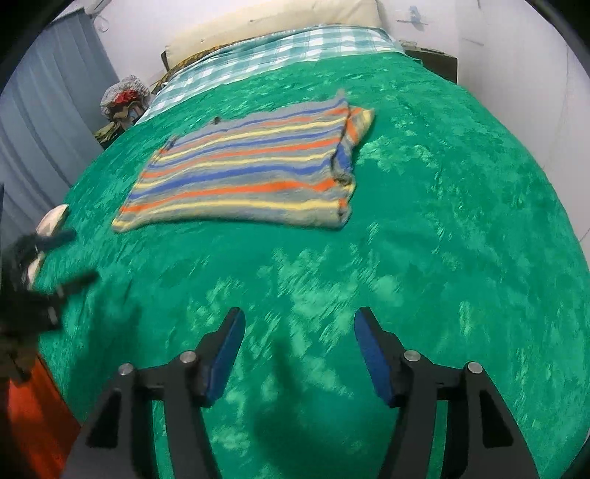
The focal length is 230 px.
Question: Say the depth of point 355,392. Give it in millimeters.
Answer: I'd estimate 112 mm.

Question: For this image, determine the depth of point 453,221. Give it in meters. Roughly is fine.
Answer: Around 0.15 m.

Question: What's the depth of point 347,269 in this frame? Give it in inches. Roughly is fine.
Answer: 6 in.

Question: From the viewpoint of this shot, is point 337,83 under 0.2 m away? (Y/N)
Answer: N

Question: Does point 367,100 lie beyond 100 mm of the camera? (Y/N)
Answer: Y

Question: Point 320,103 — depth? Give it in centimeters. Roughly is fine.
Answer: Looks like 32 cm.

